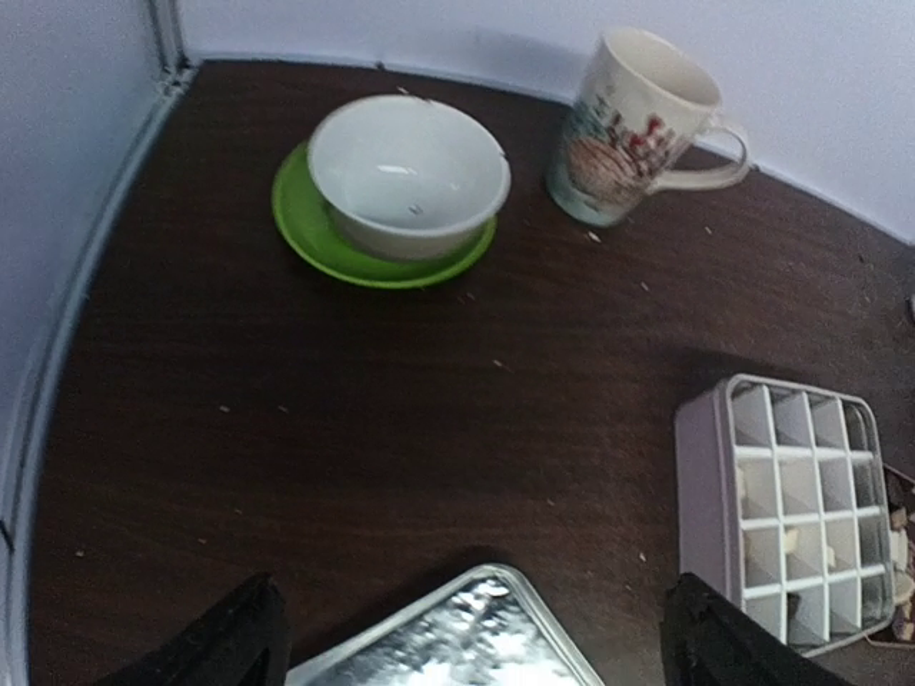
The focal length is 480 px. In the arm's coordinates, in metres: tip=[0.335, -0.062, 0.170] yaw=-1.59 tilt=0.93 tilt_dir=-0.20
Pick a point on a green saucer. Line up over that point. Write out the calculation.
Green saucer: at (300, 210)
Where the gripper would land: (405, 596)
Error right in the image: about -0.086 m
Error up in the image: about 0.225 m
Image right, in the arm's axes = (cos(yaw), sin(yaw)) = (cos(-1.59), sin(-1.59)) = (-0.019, -1.000)
Image up, in the arm's axes = (-sin(yaw), cos(yaw)) = (1.000, -0.019)
Move = error right * image right + error up * image up = -0.086 * (-0.019, -1.000) + 0.225 * (1.000, -0.019) = (0.227, 0.082) m
Goal = tip + move = (0.335, -0.062) + (0.227, 0.082) = (0.562, 0.020) m
Length of the move = sqrt(0.227^2 + 0.082^2) = 0.241 m
Already lined up (within 0.02 m)? 0.241 >= 0.02, so no
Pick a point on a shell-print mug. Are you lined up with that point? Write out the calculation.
Shell-print mug: at (646, 100)
Where the gripper would land: (405, 596)
Error right in the image: about 0.111 m
Error up in the image: about 0.257 m
Image right, in the arm's axes = (cos(yaw), sin(yaw)) = (cos(-1.59), sin(-1.59)) = (-0.019, -1.000)
Image up, in the arm's axes = (-sin(yaw), cos(yaw)) = (1.000, -0.019)
Move = error right * image right + error up * image up = 0.111 * (-0.019, -1.000) + 0.257 * (1.000, -0.019) = (0.255, -0.116) m
Goal = tip + move = (0.335, -0.062) + (0.255, -0.116) = (0.590, -0.178) m
Length of the move = sqrt(0.255^2 + (-0.116)^2) = 0.280 m
Lined up (within 0.02 m)? 0.280 >= 0.02, so no
